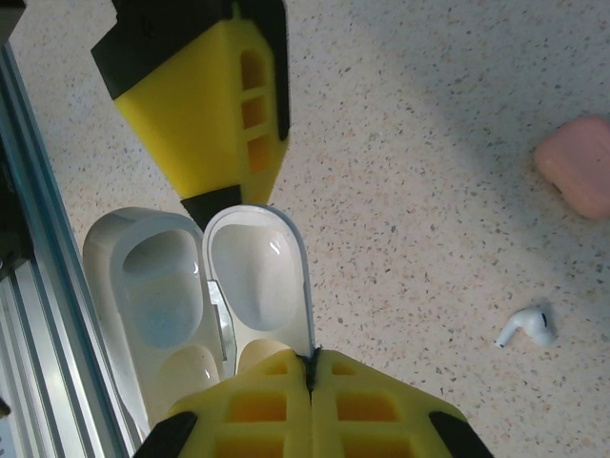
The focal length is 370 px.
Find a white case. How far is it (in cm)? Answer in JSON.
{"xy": [257, 272], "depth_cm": 8.3}
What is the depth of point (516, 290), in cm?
23.2
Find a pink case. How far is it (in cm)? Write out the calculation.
Location: (577, 167)
Edges: (571, 121), (571, 208)
Size in the image = 208 - 121 = 87 px
Real size ≈ 5.3 cm
Depth = focal length * real size / size in the image = 370 * 5.3 / 87 = 22.5 cm
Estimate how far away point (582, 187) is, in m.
0.215
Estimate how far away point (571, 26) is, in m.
0.251
